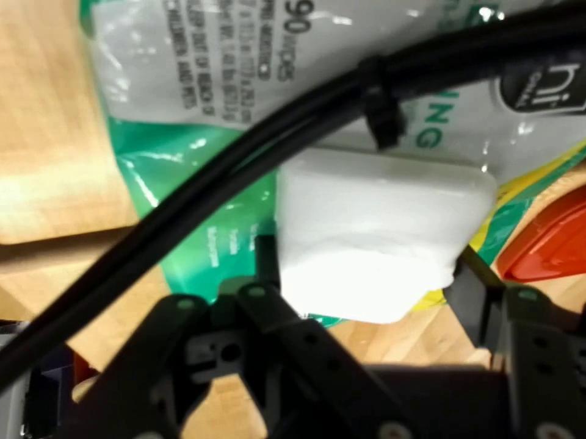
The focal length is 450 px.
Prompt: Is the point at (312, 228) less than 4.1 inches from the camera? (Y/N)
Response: N.

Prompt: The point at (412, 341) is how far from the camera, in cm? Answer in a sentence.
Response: The range from the camera to the point at (412, 341) is 46.9 centimetres.

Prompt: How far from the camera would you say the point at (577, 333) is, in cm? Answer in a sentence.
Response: From the lens, the point at (577, 333) is about 11.8 centimetres away.

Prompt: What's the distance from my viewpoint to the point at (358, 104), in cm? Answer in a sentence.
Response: From the viewpoint of this photo, the point at (358, 104) is 13.2 centimetres away.

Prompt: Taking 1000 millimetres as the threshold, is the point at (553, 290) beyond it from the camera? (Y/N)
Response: N.

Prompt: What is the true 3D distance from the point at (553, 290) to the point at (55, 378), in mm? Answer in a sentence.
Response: A straight line from the point at (553, 290) to the point at (55, 378) would be 2042 millimetres long.

